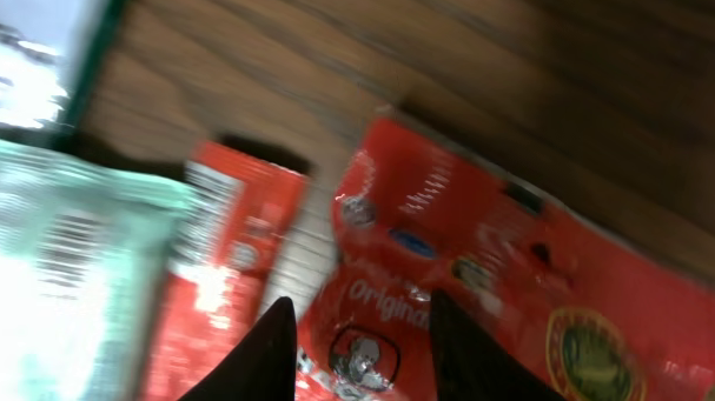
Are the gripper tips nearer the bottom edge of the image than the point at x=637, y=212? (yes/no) yes
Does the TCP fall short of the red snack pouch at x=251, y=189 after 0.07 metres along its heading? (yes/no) no
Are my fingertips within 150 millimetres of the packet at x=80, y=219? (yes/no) yes
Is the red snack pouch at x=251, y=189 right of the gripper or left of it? left
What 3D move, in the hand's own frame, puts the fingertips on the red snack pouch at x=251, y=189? 0.030 metres left, 0.024 metres up, 0.029 metres forward
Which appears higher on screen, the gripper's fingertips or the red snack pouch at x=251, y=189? the red snack pouch at x=251, y=189
